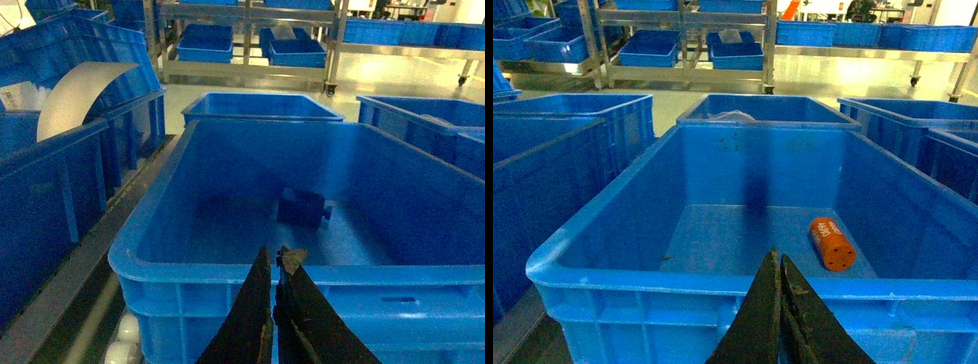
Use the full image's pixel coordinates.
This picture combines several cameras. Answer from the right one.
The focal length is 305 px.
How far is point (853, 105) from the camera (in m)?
0.88
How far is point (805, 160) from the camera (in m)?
0.57
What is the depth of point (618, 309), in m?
0.17
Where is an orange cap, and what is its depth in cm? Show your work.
Pixel: (832, 243)
Opposite edges: (813, 221), (847, 268)
Span in the image = √((847 − 813)² + (268 − 221)²) = 58 px
Real span ≈ 8.1 cm
Depth = focal length × real span ÷ span in the image = 305 × 8.1 ÷ 58 = 42.6 cm
